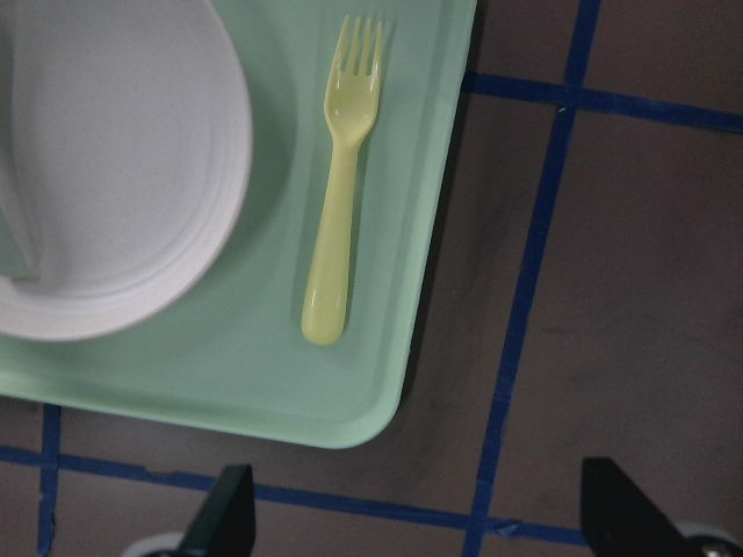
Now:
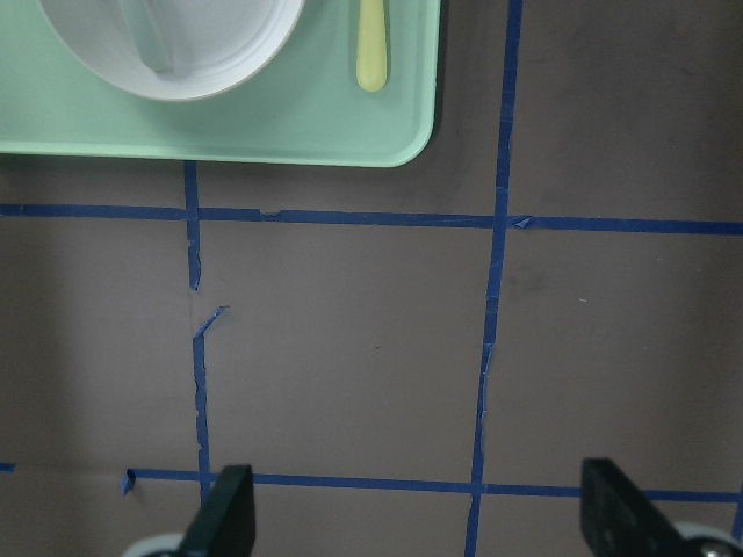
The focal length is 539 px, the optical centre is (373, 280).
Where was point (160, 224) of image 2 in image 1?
[3, 469]
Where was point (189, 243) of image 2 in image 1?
[42, 496]
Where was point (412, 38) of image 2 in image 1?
[384, 280]
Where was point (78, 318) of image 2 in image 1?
out of view
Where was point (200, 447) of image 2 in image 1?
out of view
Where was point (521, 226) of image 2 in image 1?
[505, 533]
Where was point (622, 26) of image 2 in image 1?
[674, 302]
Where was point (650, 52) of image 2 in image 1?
[707, 340]
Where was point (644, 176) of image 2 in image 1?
[677, 491]
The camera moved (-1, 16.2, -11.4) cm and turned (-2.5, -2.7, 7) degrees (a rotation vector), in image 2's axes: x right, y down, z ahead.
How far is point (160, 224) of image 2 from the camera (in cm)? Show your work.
Same point in image 1: (3, 469)
Lens distortion: small
With the camera's turn undone = (3, 469) rotated by (2.5, 2.7, -7) degrees = (67, 478)
Disparity in y = 478 - 224 = 254 px
Pixels from centre = 478 - 280 = 198 px
Depth = (focal length * move down - pixels from centre * move ahead) / disparity = (539 * 16.2 - 198 * (-11.4)) / 254 = (8731.8 - (-2257.2)) / 254 = 10989 / 254 = 43.3 cm
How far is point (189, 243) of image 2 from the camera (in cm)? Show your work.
Same point in image 1: (42, 496)
Lens distortion: small
With the camera's turn undone = (42, 496) rotated by (2.5, 2.7, -7) degrees = (107, 499)
Disparity in y = 499 - 243 = 256 px
Pixels from centre = 499 - 280 = 219 px
Depth = (focal length * move down - pixels from centre * move ahead) / disparity = (539 * 16.2 - 219 * (-11.4)) / 256 = (8731.8 - (-2496.6)) / 256 = 11228.4 / 256 = 43.9 cm
